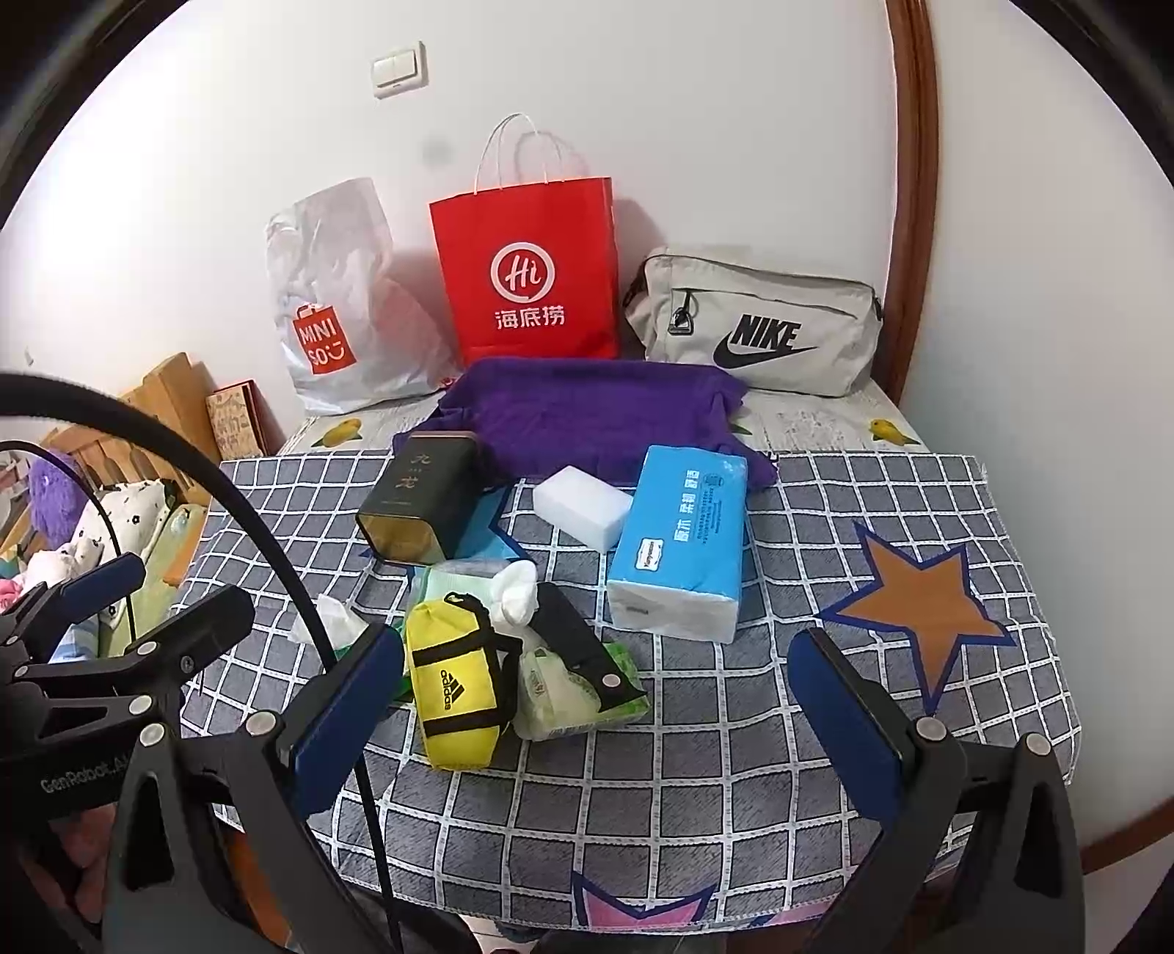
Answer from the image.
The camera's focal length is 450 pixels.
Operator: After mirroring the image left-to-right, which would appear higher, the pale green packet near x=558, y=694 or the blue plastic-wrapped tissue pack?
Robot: The blue plastic-wrapped tissue pack.
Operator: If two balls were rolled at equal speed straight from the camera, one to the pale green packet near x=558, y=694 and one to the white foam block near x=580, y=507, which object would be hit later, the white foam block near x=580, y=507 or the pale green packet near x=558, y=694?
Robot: The white foam block.
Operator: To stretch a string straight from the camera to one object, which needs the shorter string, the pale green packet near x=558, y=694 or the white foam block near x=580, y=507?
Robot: The pale green packet.
